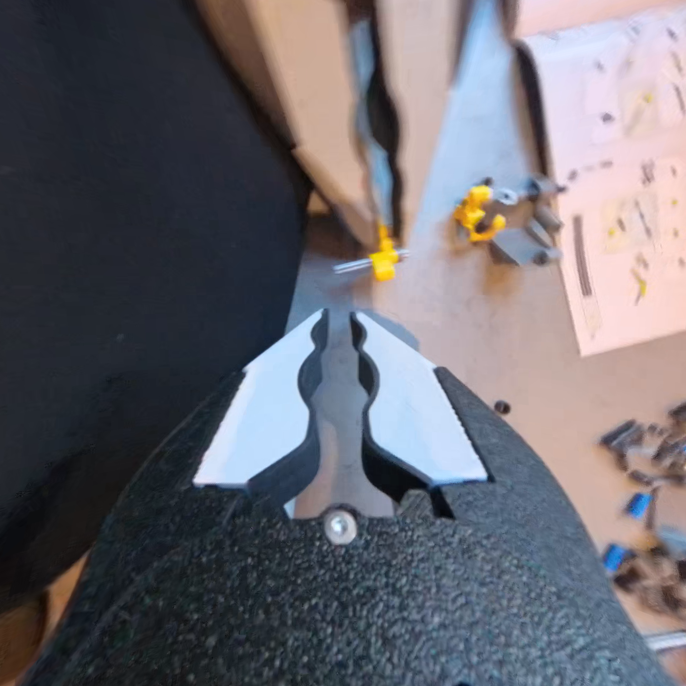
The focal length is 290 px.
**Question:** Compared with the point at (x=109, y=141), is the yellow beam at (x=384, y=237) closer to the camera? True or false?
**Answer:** false

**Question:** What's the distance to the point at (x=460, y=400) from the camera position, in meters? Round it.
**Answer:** Depth: 0.08m.

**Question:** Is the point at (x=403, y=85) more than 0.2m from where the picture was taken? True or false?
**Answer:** false

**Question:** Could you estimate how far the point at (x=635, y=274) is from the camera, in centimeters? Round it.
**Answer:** Approximately 17cm.

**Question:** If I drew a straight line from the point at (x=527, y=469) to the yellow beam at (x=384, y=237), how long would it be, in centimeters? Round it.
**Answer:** Estimated: 12cm.

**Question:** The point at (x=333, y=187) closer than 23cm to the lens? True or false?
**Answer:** true

